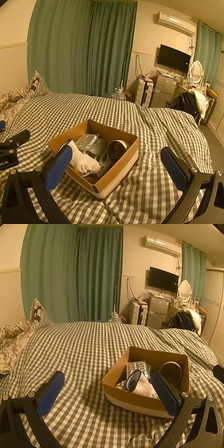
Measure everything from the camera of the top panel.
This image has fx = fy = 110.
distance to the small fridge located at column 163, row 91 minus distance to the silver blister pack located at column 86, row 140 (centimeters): 146.1
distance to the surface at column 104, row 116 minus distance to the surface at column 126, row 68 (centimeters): -155.5
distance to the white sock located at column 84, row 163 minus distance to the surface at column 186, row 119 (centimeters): -34.2
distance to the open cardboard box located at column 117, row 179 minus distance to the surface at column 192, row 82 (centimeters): -153.3
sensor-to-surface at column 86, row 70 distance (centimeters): 224.2
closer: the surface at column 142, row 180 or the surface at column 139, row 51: surface at column 142, row 180
